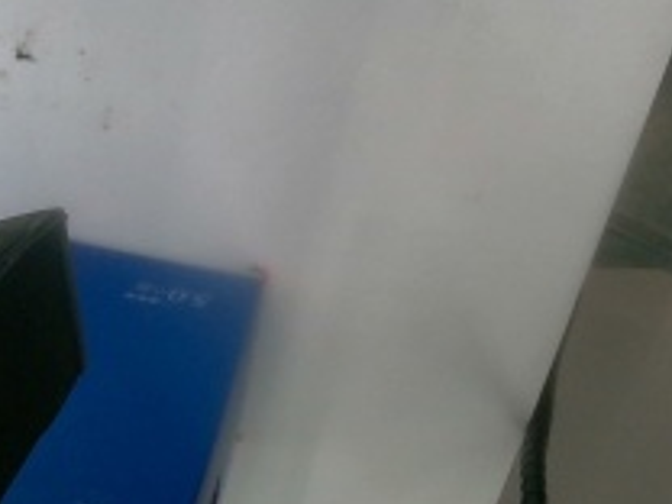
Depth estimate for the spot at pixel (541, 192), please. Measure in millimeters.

Looks like 303mm.

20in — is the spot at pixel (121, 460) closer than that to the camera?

yes

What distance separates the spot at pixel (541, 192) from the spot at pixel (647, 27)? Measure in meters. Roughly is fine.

roughly 0.08m

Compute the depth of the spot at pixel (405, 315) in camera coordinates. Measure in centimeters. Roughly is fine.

33cm or so.

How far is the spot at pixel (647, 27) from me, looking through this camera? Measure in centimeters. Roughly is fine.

27cm, roughly.

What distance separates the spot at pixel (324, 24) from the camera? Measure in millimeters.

It's about 276mm away.

